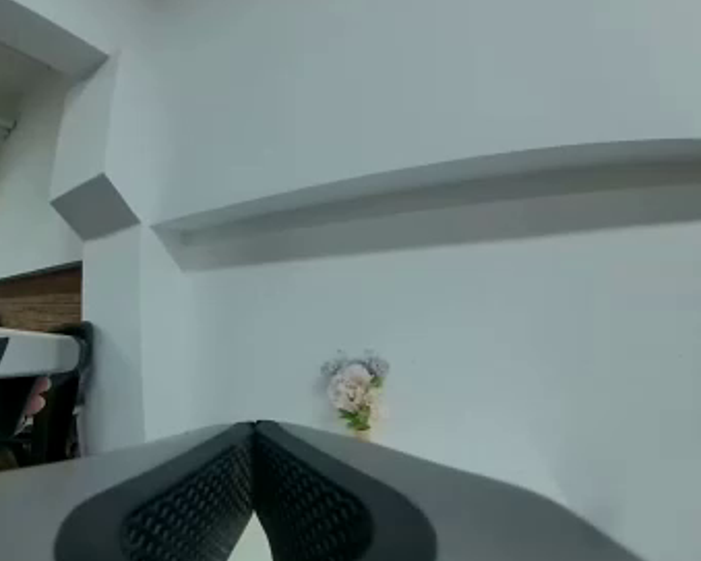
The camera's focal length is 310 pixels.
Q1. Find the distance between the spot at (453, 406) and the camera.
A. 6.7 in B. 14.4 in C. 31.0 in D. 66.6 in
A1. C

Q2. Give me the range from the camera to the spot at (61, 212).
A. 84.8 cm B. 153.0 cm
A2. A

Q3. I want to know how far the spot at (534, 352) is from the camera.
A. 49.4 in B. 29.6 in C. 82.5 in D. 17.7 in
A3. B

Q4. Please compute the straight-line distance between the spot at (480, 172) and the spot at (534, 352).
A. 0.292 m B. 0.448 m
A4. B

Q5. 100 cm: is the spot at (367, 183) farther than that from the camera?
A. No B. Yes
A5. A

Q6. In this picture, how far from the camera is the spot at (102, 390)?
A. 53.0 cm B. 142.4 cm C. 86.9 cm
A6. C

